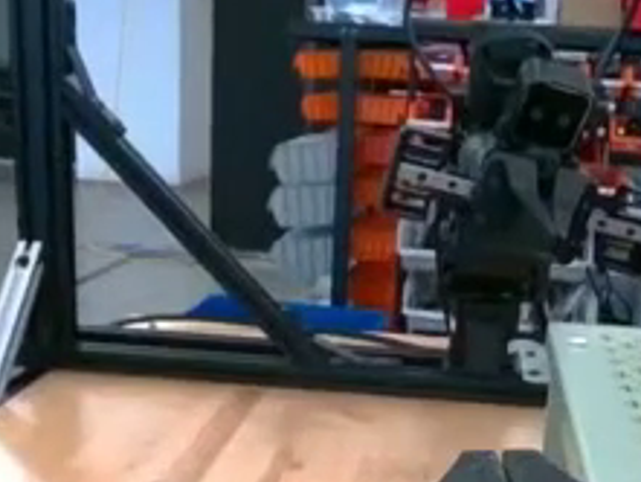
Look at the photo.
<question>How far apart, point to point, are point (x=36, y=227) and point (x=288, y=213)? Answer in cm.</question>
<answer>It's about 225.0 centimeters.</answer>
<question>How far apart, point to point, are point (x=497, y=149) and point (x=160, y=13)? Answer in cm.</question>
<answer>It's about 469.5 centimeters.</answer>
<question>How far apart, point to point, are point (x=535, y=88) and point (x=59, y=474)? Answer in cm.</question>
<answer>It's about 38.6 centimeters.</answer>
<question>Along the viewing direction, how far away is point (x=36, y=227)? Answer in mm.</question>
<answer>Point (x=36, y=227) sits about 779 millimeters away.</answer>
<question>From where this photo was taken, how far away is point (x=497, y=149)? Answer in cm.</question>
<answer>Point (x=497, y=149) sits about 61.2 centimeters away.</answer>
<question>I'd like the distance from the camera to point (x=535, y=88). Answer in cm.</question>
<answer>Approximately 59.1 centimeters.</answer>
